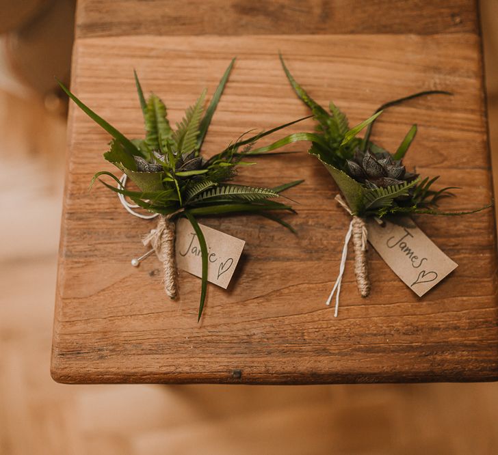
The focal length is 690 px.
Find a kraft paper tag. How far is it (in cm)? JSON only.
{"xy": [410, 253], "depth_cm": 36.2}
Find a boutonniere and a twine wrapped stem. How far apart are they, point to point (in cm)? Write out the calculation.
Boutonniere: at (185, 175), depth ≈ 34.2 cm
Twine wrapped stem: at (358, 249), depth ≈ 36.0 cm
Offset across the image ≈ 9.6 cm
Depth offset = 36.0 − 34.2 = 1.8 cm
Total distance = √(offset across the image² + depth offset²) = √(9.6² + 1.8²) = 9.8 cm
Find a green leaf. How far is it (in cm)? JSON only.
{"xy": [204, 259], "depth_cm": 34.4}
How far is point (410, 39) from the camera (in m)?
0.391
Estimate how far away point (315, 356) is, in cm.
35.7
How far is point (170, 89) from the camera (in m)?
0.383
